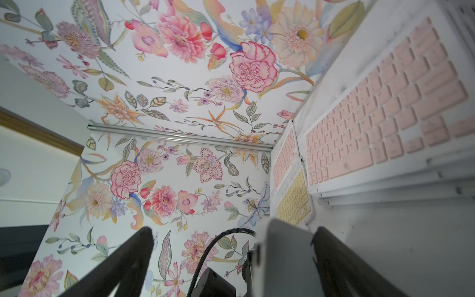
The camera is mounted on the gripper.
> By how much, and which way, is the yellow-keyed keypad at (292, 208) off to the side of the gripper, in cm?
right: 16.1
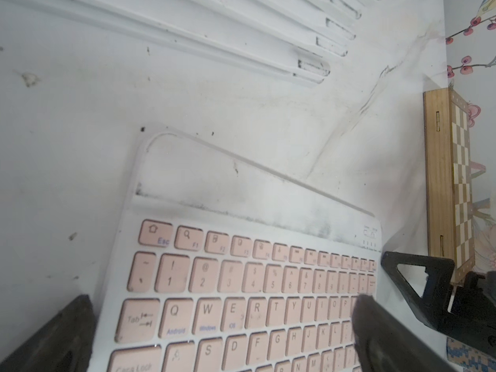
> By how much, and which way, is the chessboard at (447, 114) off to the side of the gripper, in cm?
right: 29.8
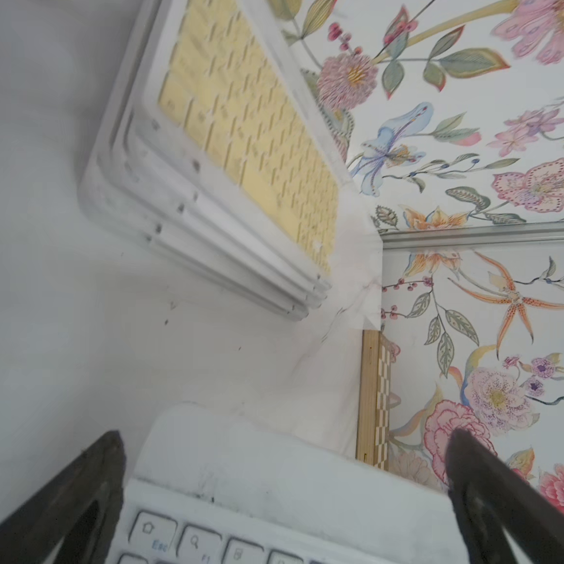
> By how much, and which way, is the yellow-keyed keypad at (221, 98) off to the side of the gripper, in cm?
left: 3.6
